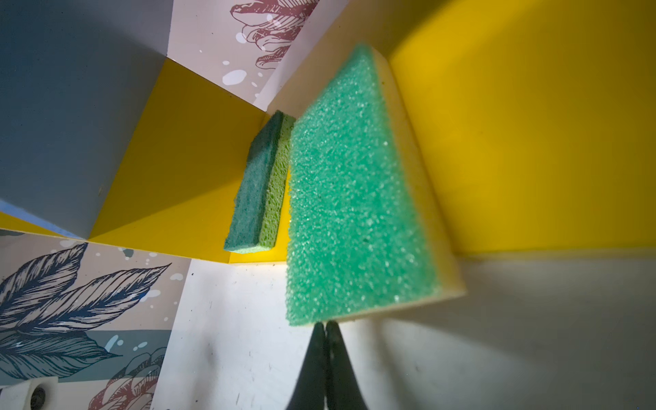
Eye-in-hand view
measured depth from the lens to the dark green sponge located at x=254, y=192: 7.7 inches
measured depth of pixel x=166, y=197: 9.4 inches
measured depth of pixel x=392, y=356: 3.6 inches
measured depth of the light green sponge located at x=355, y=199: 3.7 inches
